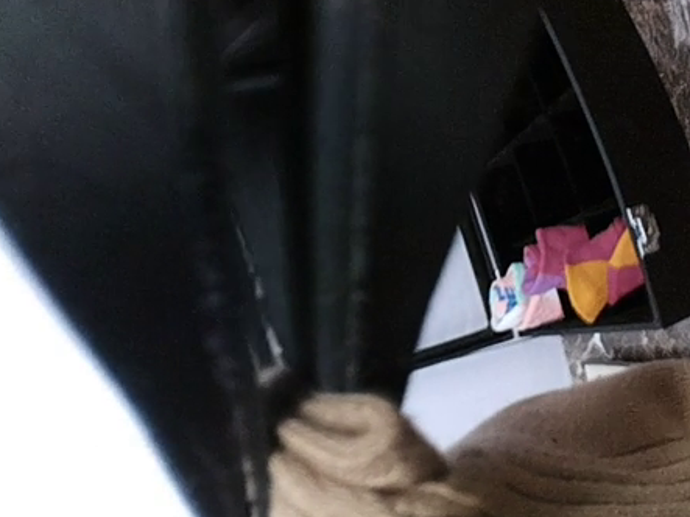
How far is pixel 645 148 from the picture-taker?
306 mm

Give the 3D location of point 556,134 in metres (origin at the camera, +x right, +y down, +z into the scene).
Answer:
(0.166, -0.097, 0.390)

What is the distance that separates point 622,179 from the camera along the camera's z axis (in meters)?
0.300

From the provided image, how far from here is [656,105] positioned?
0.313m

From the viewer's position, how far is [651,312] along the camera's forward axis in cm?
31.4

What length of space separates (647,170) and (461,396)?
0.372m

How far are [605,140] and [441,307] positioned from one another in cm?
30.4

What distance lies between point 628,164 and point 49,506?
673mm

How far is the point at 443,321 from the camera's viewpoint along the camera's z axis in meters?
0.571

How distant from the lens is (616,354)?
1.559ft

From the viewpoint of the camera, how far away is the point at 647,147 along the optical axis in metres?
0.306

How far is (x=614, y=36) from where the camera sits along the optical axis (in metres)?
0.319

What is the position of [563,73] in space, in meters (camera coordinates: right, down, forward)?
(0.170, -0.145, 0.378)

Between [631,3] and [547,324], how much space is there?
29.0 centimetres

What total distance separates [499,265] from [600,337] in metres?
0.131

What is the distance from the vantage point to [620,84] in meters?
0.312

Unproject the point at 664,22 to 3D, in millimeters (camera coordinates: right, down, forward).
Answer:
(216, -162, 295)
